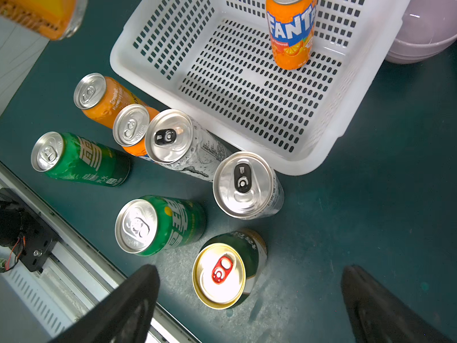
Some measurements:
(1) Imagine someone sliding the white basket at column 192, row 50 over to the orange Fanta can at column 290, row 15. Right or left, in the image?
Solution: Right
(2) From the camera's view, does the green Sprite can at column 157, row 223 sit left or right of the gripper?
Solution: Left
(3) Up or down in the image: which way must the green Sprite can at column 157, row 223 move to reach the white basket at column 192, row 50?
Solution: Up
(4) Benchmarked against the green Sprite can at column 157, row 223, is the white basket at column 192, row 50 farther or closer from the viewer's standpoint?
Solution: Farther
(5) Destination is the white basket at column 192, row 50. Moving the orange Fanta can at column 290, row 15 there: closer to the camera or farther from the camera?
Solution: Farther
(6) Toward the orange Fanta can at column 290, row 15, does the green Sprite can at column 157, row 223 need to move up or down in the image?
Solution: Up
